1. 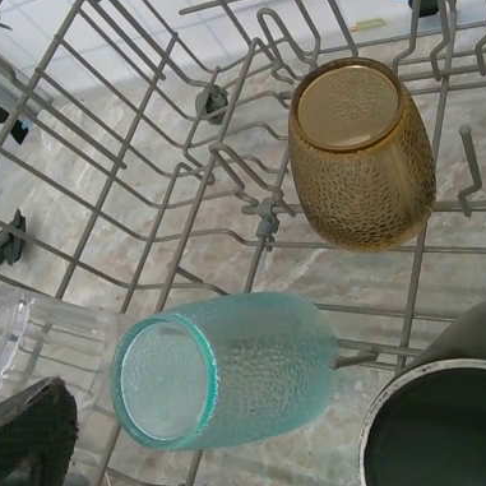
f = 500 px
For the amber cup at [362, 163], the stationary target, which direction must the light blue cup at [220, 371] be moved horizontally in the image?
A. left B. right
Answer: B. right
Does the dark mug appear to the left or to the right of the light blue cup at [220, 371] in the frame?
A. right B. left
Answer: A. right
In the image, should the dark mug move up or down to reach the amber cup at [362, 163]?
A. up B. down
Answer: A. up
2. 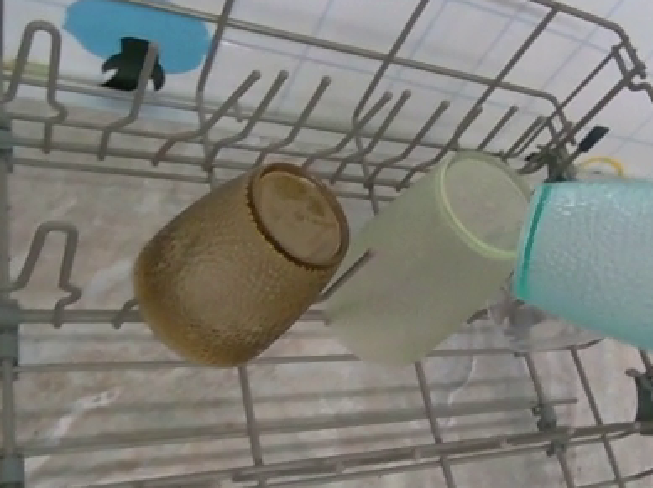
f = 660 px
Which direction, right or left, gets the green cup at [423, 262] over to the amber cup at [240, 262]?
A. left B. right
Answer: A. left
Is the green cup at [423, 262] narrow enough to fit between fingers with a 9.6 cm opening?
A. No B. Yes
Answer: B. Yes
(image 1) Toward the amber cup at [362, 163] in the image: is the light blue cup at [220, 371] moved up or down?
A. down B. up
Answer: B. up
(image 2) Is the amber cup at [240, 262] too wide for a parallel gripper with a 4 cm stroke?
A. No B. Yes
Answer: B. Yes
